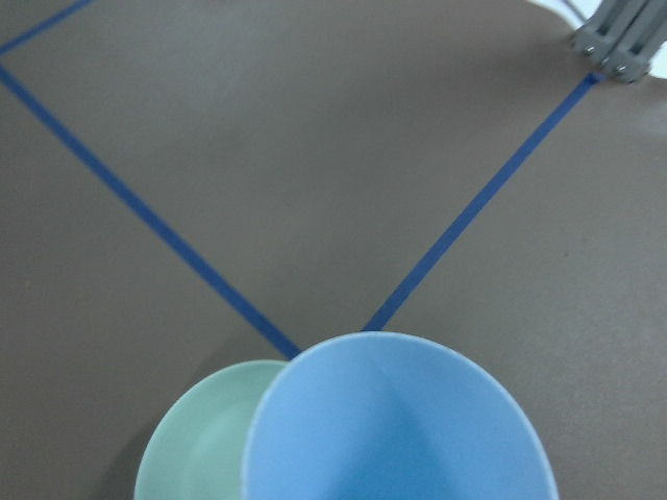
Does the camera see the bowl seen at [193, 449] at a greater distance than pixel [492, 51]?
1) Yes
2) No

2)

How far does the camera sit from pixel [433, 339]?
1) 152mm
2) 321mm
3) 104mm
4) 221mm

2)

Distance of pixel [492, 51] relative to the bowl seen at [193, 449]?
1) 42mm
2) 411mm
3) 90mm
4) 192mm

2)

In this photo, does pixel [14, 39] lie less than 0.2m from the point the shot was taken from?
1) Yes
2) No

2)

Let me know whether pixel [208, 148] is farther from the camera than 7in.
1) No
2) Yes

2)

